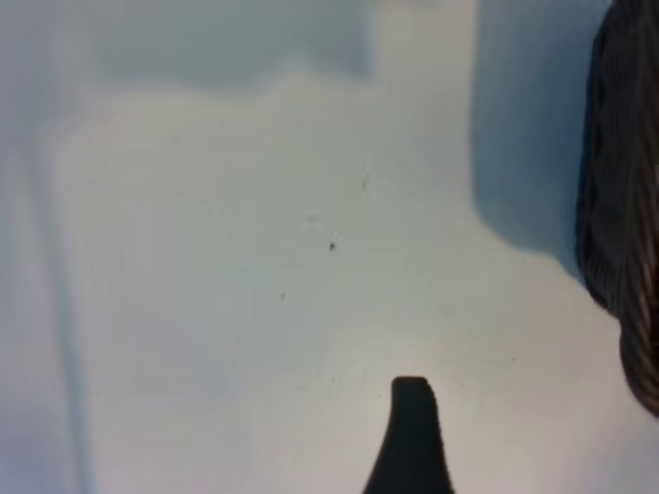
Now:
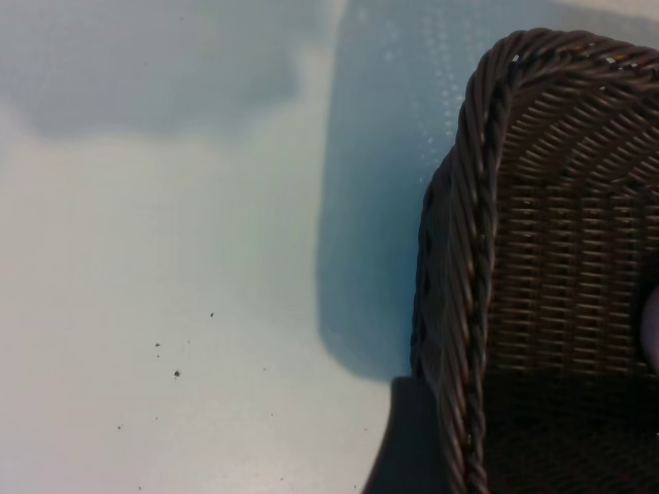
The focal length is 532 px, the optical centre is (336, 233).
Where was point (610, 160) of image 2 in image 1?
out of view
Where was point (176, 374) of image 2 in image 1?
[332, 246]
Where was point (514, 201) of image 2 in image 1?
out of view
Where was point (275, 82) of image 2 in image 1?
out of view
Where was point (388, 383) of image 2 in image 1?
[552, 255]
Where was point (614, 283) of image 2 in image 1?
out of view
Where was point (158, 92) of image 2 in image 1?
out of view
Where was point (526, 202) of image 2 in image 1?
out of view
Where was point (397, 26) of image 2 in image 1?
out of view
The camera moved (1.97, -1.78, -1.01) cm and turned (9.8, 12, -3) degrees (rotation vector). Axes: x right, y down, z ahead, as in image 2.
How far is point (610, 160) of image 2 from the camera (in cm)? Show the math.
In image 1: out of view, so can't triangulate
Depth ≈ 26.4 cm
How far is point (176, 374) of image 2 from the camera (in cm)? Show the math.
In image 1: (332, 246)
Lens distortion: small
With the camera's turn undone = (332, 246) rotated by (-9.8, -12, 3) degrees = (214, 337)
Shift in x = 214 − 176 = 38 px
Pixels from centre = 214 − 336 = -122 px
Depth = (focal length × move right − pixels from centre × move ahead) / shift = (532 × 1.97 − (-122) × (-1.01)) / 38 = (1048.04 − 123.22) / 38 = 924.82 / 38 = 24.3 cm
